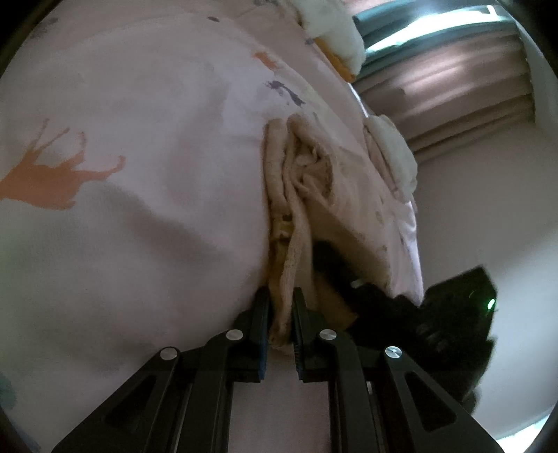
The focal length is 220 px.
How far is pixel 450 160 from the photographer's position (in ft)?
4.079

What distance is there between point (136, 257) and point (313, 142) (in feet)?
0.512

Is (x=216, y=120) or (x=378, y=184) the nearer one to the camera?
(x=216, y=120)

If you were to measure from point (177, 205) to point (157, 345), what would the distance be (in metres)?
0.063

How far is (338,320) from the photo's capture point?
121mm

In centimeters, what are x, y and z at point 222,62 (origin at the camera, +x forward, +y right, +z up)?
(16.9, -6.3, 19.2)

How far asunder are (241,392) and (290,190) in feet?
0.415

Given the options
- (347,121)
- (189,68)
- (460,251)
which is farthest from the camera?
(460,251)

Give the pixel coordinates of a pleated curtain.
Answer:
[464, 97]

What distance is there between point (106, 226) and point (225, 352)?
0.066 meters

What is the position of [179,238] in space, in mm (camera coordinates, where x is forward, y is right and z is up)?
(89, -45, 1)

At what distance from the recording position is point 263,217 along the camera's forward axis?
0.460 ft

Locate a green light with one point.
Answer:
(491, 304)

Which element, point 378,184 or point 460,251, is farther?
point 460,251

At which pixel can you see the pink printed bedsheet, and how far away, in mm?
[122,122], 77 mm

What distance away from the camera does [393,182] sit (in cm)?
58.3

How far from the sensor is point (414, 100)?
1.047 meters

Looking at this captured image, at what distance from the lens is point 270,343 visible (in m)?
0.107

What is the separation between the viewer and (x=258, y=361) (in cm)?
7.3

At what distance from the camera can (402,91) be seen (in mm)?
1014
